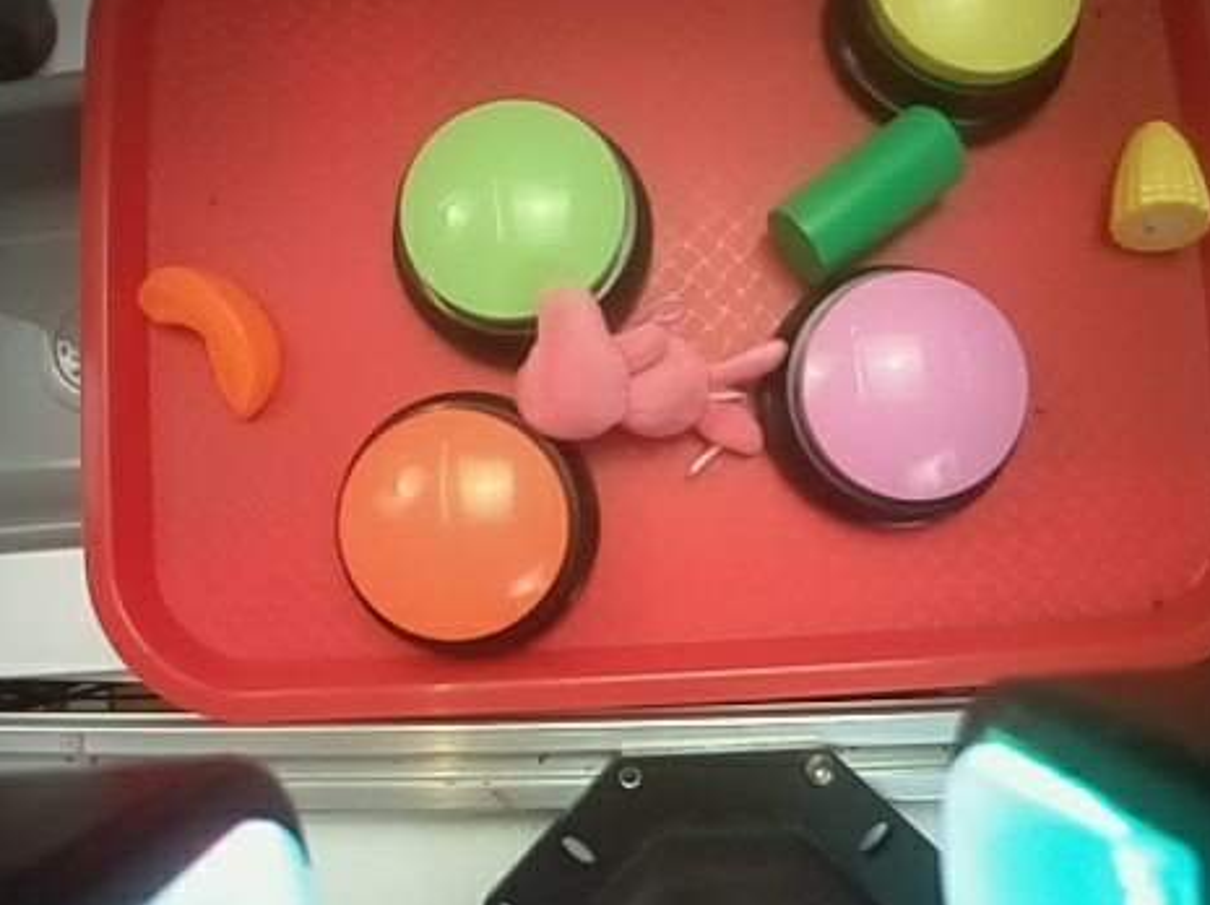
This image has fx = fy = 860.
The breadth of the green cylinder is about 1 inch.
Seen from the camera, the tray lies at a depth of 12 inches.
